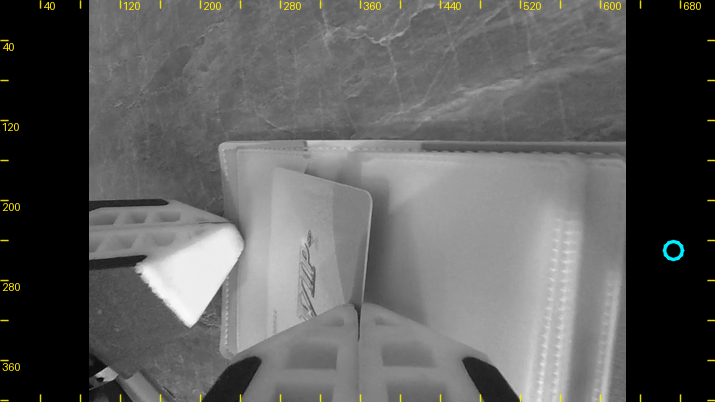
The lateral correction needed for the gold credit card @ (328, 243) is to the left.
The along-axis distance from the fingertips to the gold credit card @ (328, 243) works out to 0.02 m.
